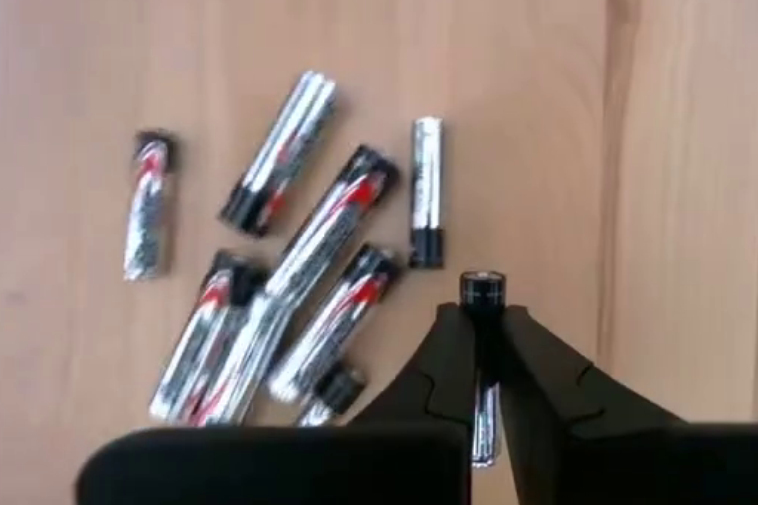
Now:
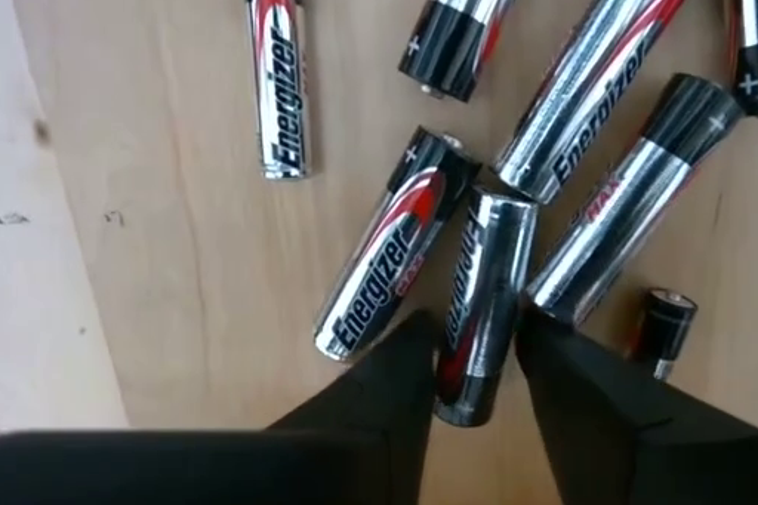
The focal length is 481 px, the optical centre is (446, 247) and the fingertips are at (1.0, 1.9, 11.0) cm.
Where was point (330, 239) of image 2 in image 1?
[170, 323]
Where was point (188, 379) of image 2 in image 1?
[43, 426]
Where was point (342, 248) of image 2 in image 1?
[174, 330]
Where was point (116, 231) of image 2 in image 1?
[15, 306]
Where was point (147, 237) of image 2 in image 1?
[36, 312]
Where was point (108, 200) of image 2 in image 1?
[15, 284]
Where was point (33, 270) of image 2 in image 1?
out of view
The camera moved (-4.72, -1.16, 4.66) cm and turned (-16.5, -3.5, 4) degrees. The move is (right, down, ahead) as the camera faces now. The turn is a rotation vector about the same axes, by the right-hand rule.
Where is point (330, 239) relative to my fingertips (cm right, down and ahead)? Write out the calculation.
Match in image 1: (170, 323)
Lens distortion: small
Without the rotation = (170, 323) rotated by (16.5, 3.5, -4) degrees = (211, 201)
Parallax in x = 211 - 330 = -119 px
Pixels from centre = 211 - 446 = -235 px
Depth = (focal length * move right - pixels from centre * move ahead) / parallax = (481 * (-4.72) - (-235) * 4.66) / (-119) = (-2270.32 - (-1095.1)) / (-119) = -1175.22 / (-119) = 9.9 cm
Right of the camera = (x - centre x) * depth / focal length = (330 - 446) * 9.9 / 481 = -2.4 cm
Down from the camera = (y - centre y) * depth / focal length = (239 - 247) * 9.9 / 481 = -0.2 cm
From the fingertips = (right, down, depth) - fingertips = (-2.4, -0.2, 9.9) - (1.0, 1.9, 11.0) = (-3.4, -2.1, -1.1) cm
If I closed now, would that point be between the fingertips? no
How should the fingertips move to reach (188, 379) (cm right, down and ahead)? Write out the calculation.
Match in image 1: (43, 426)
Lens distortion: small
Without the rotation = (43, 426) rotated by (16.5, 3.5, -4) degrees = (122, 299)
Parallax in y = 299 - 379 = -80 px
Pixels from centre = 299 - 247 = 52 px
Depth = (focal length * move down - pixels from centre * move ahead) / parallax = (481 * (-1.16) - 52 * 4.66) / (-80) = (-557.96 - 242.32) / (-80) = -800.28 / (-80) = 10.0 cm
Right of the camera = (x - centre x) * depth / focal length = (188 - 446) * 10.0 / 481 = -5.4 cm
Down from the camera = (y - centre y) * depth / focal length = (379 - 247) * 10.0 / 481 = 2.7 cm
From the fingertips = (right, down, depth) - fingertips = (-5.4, 2.7, 10.0) - (1.0, 1.9, 11.0) = (-6.4, 0.8, -1.0) cm
If I closed now, would that point be between the fingertips? no
